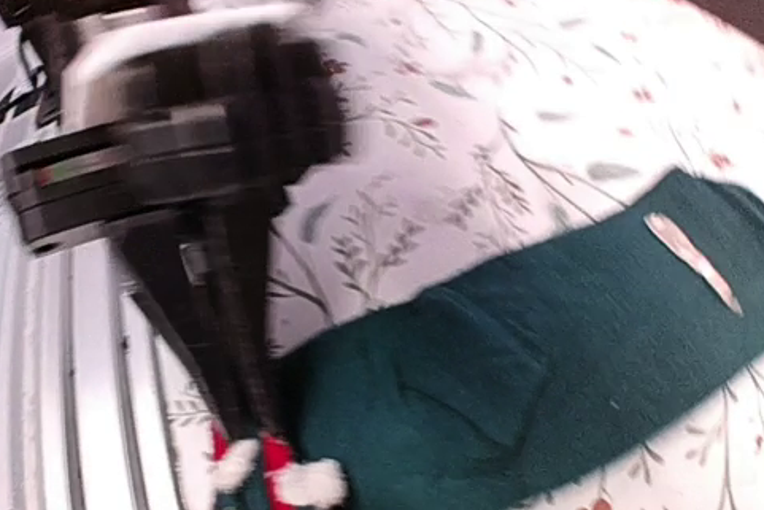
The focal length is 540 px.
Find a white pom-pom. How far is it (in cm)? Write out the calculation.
Location: (315, 483)
Endpoints: (277, 485), (347, 485)
Size in pixels = 347 - 277 = 70 px
True size ~ 2.0 cm
Depth = focal length * true size / size in pixels = 540 * 2.0 / 70 = 15.4 cm
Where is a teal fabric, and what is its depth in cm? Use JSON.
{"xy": [470, 399], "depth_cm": 15.8}
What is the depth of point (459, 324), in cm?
17.2
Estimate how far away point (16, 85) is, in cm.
46.4
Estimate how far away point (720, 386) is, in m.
0.144
